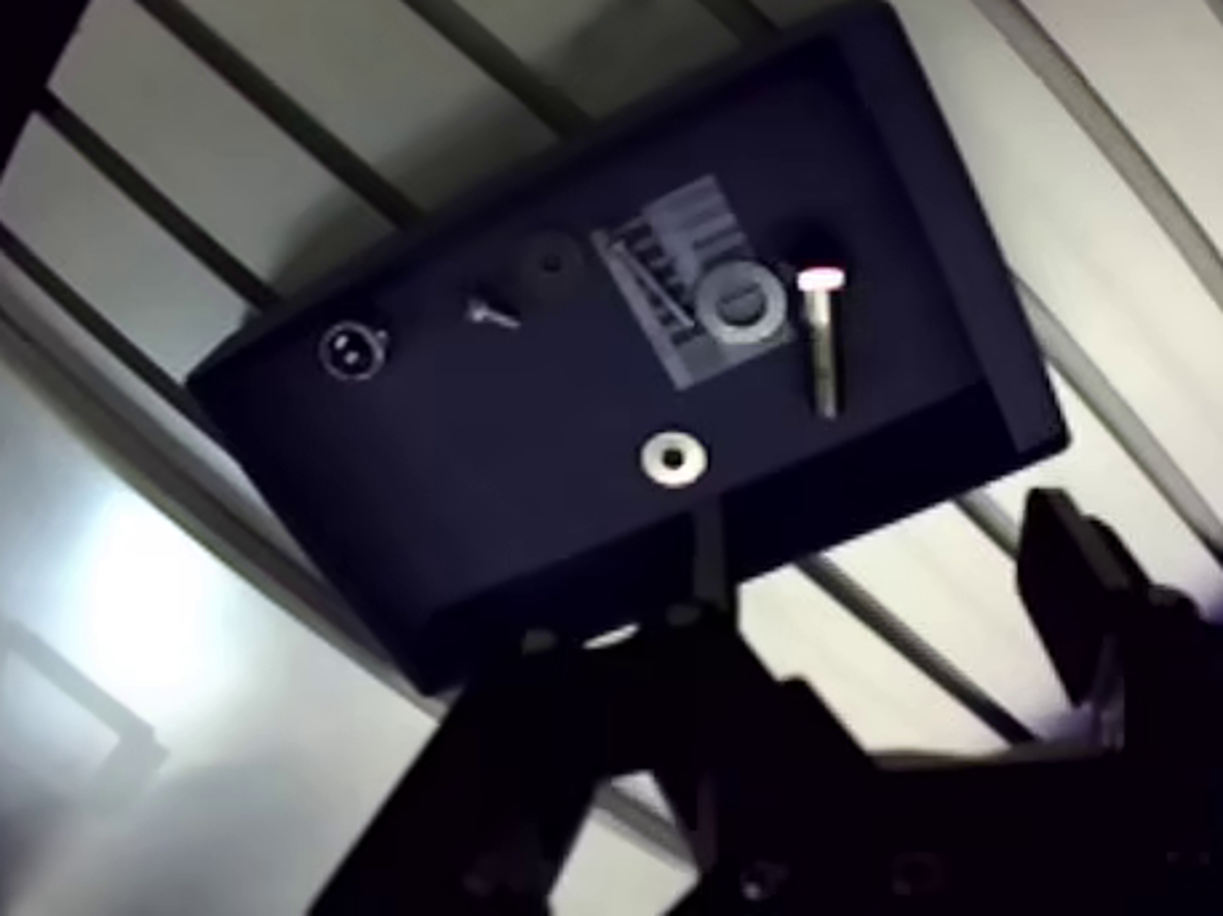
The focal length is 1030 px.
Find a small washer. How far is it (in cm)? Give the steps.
Position in the image: (743, 300)
Edges: (695, 301), (786, 301)
Size in the image = 786 - 695 = 91 px
True size ~ 2.4 cm
Distance = focal length * true size / size in the image = 1030 * 2.4 / 91 = 27.2 cm
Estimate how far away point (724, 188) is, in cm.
25.5
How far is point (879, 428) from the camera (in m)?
0.28
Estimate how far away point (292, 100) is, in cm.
25.6
